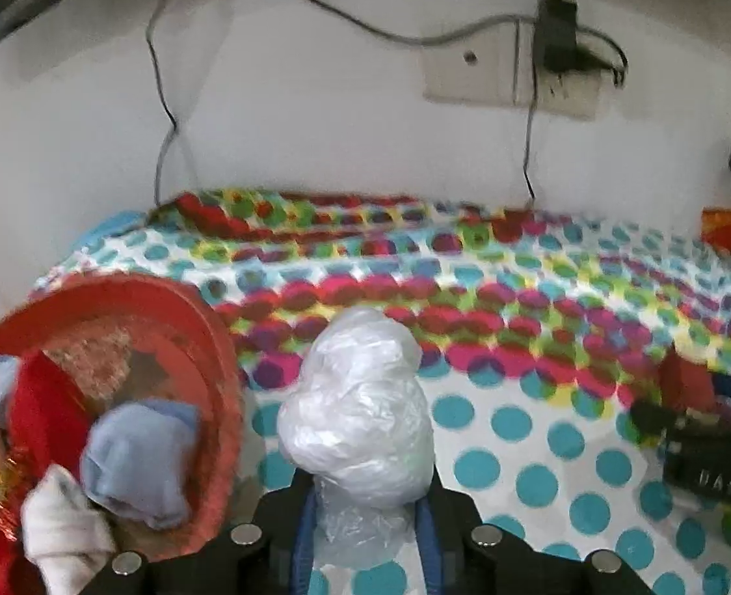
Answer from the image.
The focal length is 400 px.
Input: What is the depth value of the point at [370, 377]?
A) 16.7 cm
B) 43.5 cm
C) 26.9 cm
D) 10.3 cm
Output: D
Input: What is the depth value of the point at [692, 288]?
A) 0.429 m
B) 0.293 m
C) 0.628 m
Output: B
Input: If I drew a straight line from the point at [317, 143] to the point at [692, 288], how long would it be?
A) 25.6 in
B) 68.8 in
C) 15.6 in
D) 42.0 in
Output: C
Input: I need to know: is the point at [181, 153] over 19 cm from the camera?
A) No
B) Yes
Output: B
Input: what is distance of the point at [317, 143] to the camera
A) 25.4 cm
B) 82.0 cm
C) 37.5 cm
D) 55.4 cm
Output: C
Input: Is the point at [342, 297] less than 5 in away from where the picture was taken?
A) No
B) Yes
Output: A
